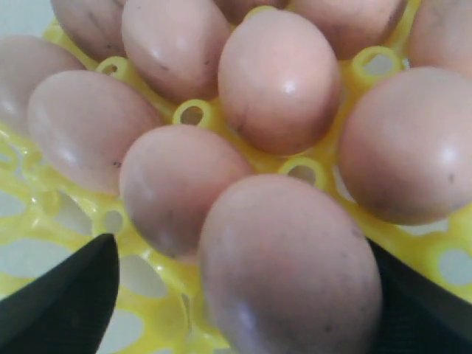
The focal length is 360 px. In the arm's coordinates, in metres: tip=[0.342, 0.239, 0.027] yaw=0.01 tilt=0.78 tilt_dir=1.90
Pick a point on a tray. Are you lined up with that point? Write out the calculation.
Tray: at (148, 273)
Where the gripper would land if lowered vertically: (233, 257)
Offset right in the image ≈ -0.035 m
Offset up in the image ≈ -0.004 m
Image right, in the arm's axes = (cos(yaw), sin(yaw)) = (cos(0.01), sin(0.01)) = (1.000, 0.010)
Image up, in the arm's axes = (-sin(yaw), cos(yaw)) = (-0.010, 1.000)
Move = offset right × image right + offset up × image up = -0.035 × (1.000, 0.010) + (-0.004) × (-0.010, 1.000) = (-0.035, -0.004) m
New position = tip + move = (0.342, 0.239) + (-0.035, -0.004) = (0.307, 0.235) m
Distance to move = √((-0.035)² + (-0.004)²) = 0.035 m
Lined up (within 0.02 m)? 0.035 ≥ 0.02, so no
